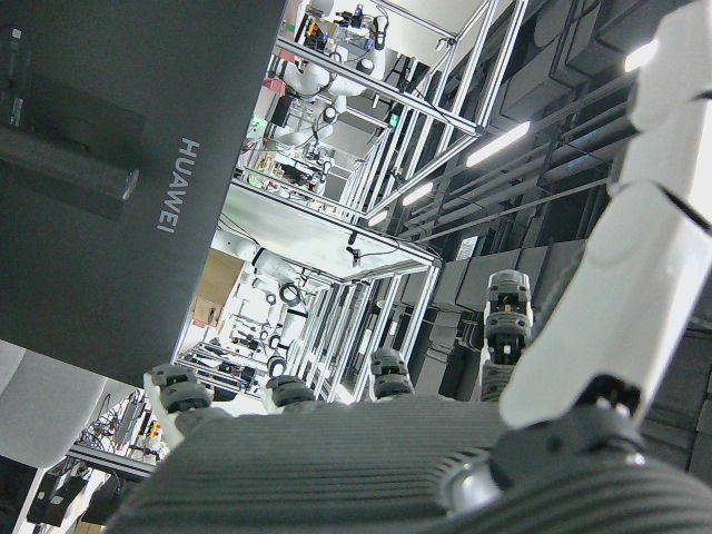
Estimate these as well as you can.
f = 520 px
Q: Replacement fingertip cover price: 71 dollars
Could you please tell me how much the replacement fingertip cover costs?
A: The replacement fingertip cover costs 71 dollars.
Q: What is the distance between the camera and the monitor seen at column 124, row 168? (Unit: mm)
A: 496
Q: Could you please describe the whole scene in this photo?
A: The view is tilted and shows an indoor workspace with metal-framed stations and several white robot arms in the background. A robotic hand with ribbed fingers fills the bottom of the view, and the back of a dark screen-like panel is at the upper left. Long bright lights and dark ductwork run along the ceiling.
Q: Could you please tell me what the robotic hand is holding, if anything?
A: The robotic hand does not appear to be holding anything.
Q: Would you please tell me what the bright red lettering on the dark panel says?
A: The lettering is pale, not red; it says HUAWEI.
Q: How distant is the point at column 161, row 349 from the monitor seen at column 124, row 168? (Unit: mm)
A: 236
